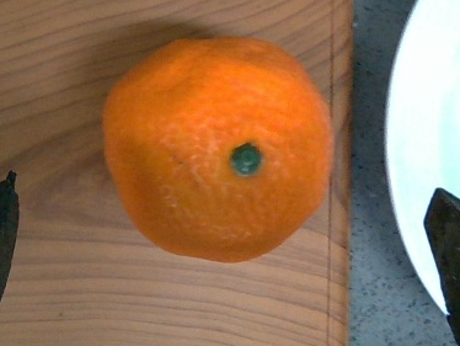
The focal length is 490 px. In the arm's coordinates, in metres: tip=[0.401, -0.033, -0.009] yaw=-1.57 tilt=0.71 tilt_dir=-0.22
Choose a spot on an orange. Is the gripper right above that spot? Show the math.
Orange: at (217, 148)
Spot straight below the gripper: (191, 199)
Error right in the image ≈ 0.006 m
Error up in the image ≈ 0.013 m
Image right, in the arm's axes = (cos(yaw), sin(yaw)) = (cos(-1.57), sin(-1.57)) = (0.001, -1.000)
Image up, in the arm's axes = (-sin(yaw), cos(yaw)) = (1.000, 0.001)
Move = error right * image right + error up * image up = 0.006 * (0.001, -1.000) + 0.013 * (1.000, 0.001) = (0.013, -0.006) m
Goal = tip + move = (0.401, -0.033) + (0.013, -0.006) = (0.414, -0.039) m
Length of the move = sqrt(0.013^2 + (-0.006)^2) = 0.014 m
Lined up (within 0.02 m)? 0.014 < 0.02, so yes
